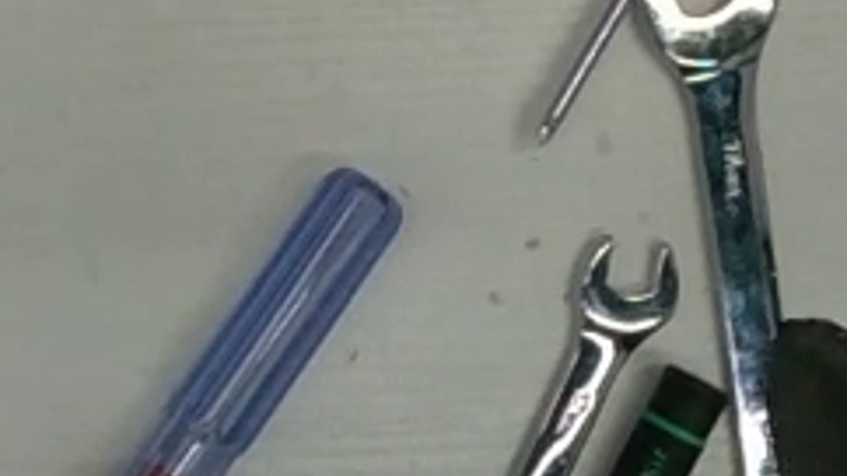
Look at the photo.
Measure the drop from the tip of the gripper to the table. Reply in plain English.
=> I'd estimate 167 mm.
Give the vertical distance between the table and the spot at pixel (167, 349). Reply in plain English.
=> It's 0 mm up.
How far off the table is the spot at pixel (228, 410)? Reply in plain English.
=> It's 15 mm up.
